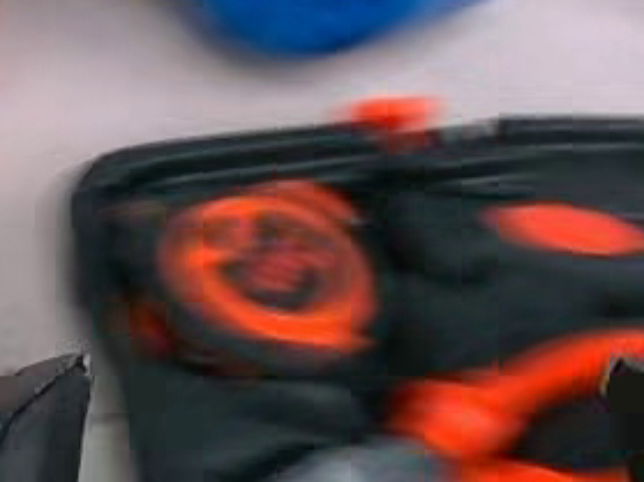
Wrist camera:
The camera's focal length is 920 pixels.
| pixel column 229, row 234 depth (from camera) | 21.9 centimeters |
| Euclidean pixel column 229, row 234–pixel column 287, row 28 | 9.3 centimeters |
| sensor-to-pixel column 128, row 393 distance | 17.9 centimeters |
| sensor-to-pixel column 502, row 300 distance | 23.4 centimeters |
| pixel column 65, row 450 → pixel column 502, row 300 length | 15.9 centimeters |
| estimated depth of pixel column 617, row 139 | 31.5 centimeters |
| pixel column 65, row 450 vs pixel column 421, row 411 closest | Pixel column 65, row 450 |
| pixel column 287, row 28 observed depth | 28.7 centimeters |
